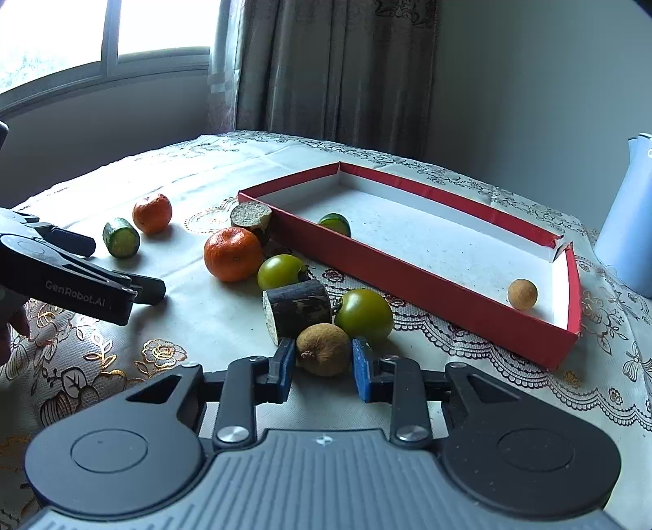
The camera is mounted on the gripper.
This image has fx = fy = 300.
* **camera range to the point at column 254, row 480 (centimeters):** 4
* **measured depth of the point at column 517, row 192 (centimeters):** 96
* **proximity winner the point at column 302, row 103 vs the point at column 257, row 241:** point at column 257, row 241
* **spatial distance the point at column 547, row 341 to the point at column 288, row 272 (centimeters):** 18
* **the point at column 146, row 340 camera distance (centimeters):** 16
